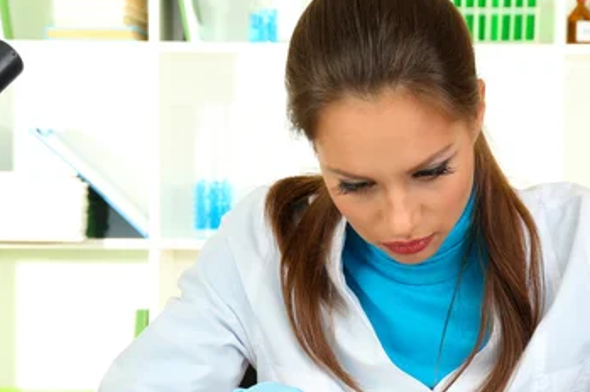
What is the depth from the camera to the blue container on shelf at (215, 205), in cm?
324.8
